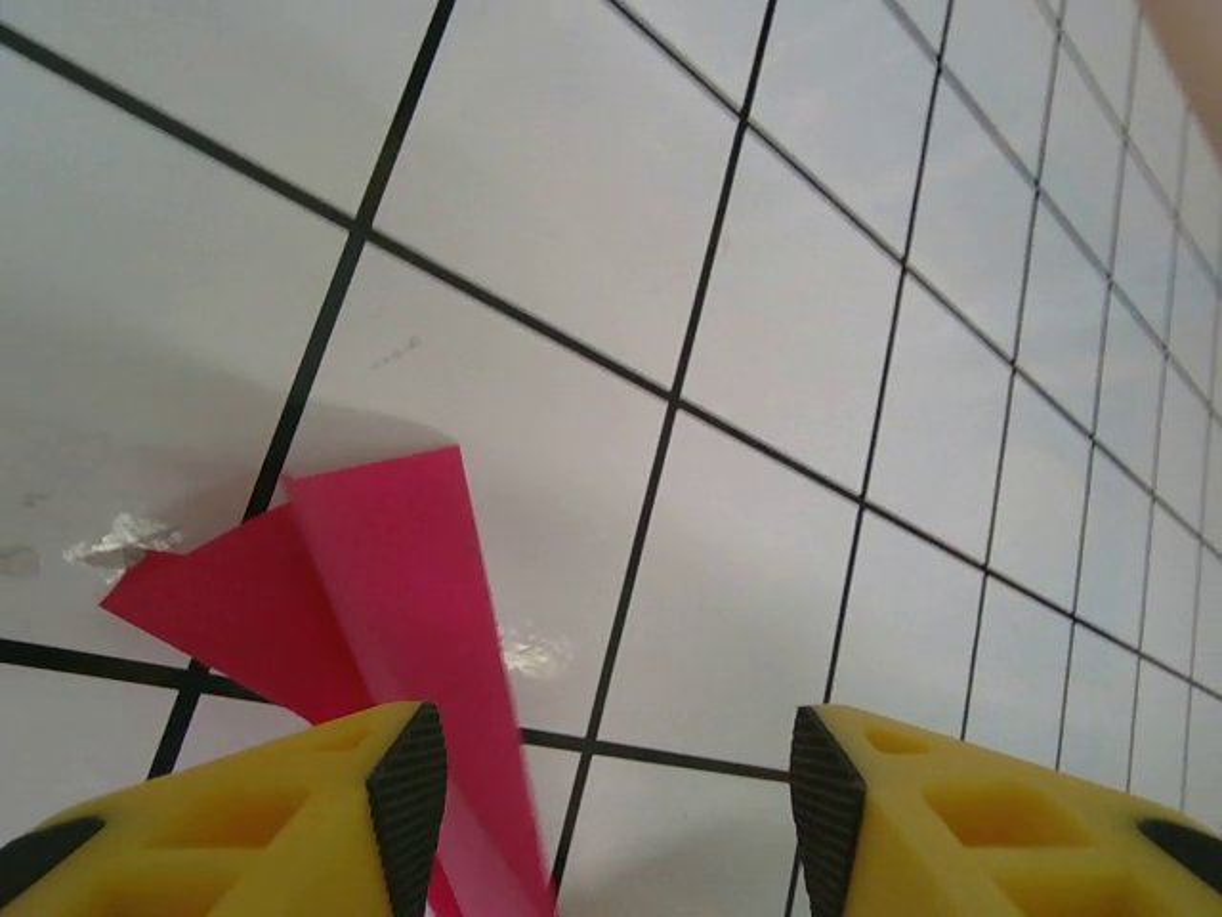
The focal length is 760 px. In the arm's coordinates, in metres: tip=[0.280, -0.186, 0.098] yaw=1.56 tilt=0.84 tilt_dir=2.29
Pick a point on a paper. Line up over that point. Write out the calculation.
Paper: at (340, 602)
Where the gripper would land: (355, 641)
Offset right in the image ≈ -0.003 m
Offset up in the image ≈ 0.008 m
Image right, in the arm's axes = (cos(yaw), sin(yaw)) = (cos(1.56), sin(1.56)) = (0.011, 1.000)
Image up, in the arm's axes = (-sin(yaw), cos(yaw)) = (-1.000, 0.011)
Move = offset right * image right + offset up * image up = -0.003 * (0.011, 1.000) + 0.008 * (-1.000, 0.011) = (-0.008, -0.003) m
New position = tip + move = (0.280, -0.186) + (-0.008, -0.003) = (0.272, -0.189) m
Distance to move = sqrt((-0.008)^2 + (-0.003)^2) = 0.009 m
Lined up before moving (within 0.02 m)? 0.009 < 0.02, so yes
